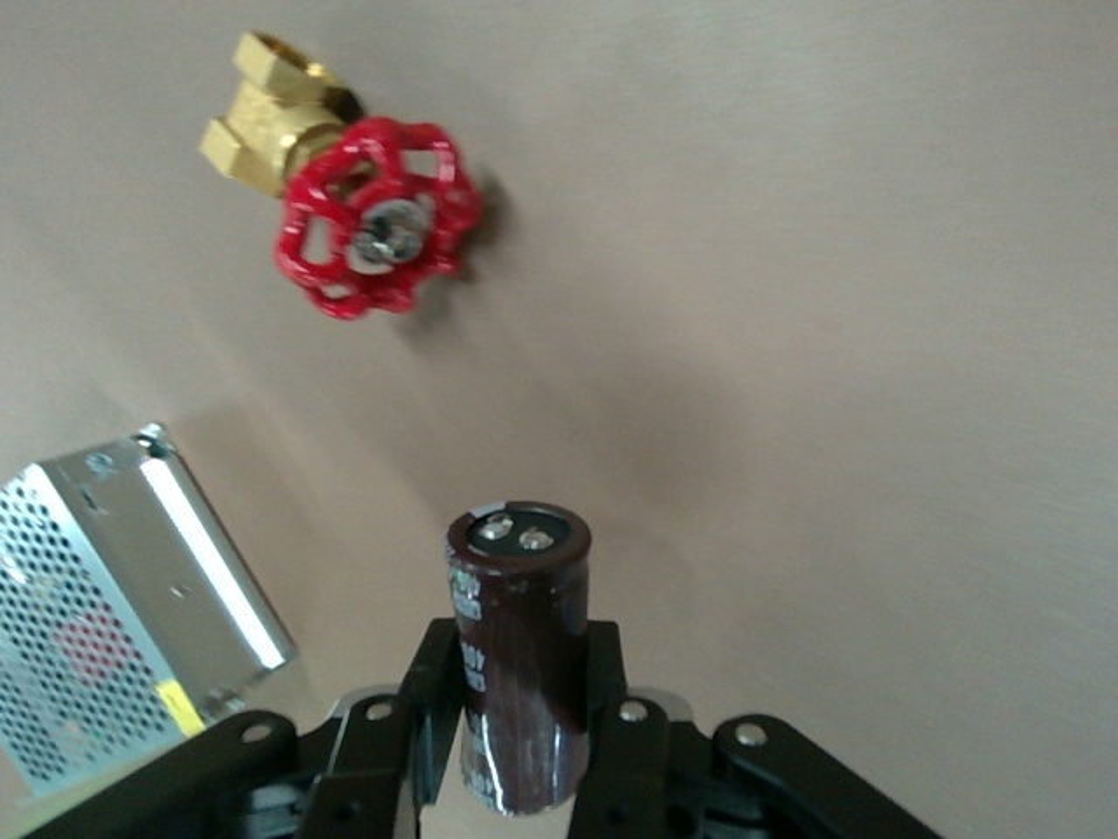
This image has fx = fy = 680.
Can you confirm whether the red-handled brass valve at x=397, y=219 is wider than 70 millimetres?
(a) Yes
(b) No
(b) No

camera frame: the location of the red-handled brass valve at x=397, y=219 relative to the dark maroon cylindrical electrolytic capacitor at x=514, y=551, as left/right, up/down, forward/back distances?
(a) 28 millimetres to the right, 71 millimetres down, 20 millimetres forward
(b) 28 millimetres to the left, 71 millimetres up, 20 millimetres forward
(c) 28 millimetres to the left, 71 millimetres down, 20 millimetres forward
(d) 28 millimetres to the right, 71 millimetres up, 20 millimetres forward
(b) 28 millimetres to the left, 71 millimetres up, 20 millimetres forward

